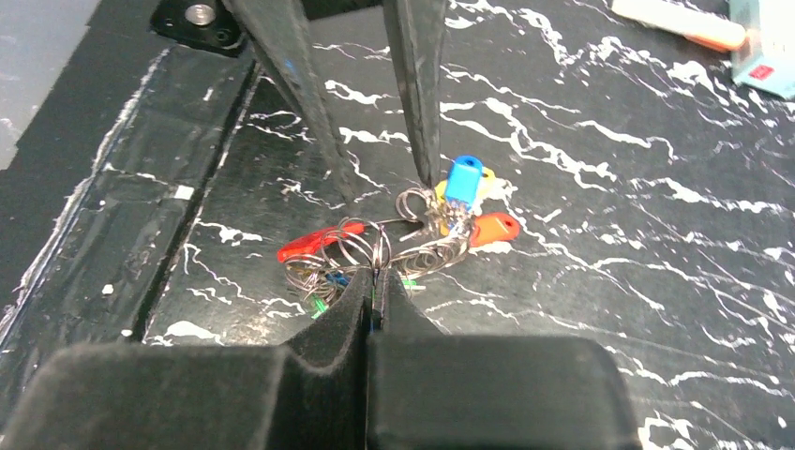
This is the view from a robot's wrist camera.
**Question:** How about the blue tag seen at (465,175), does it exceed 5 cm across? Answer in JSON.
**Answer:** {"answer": false}

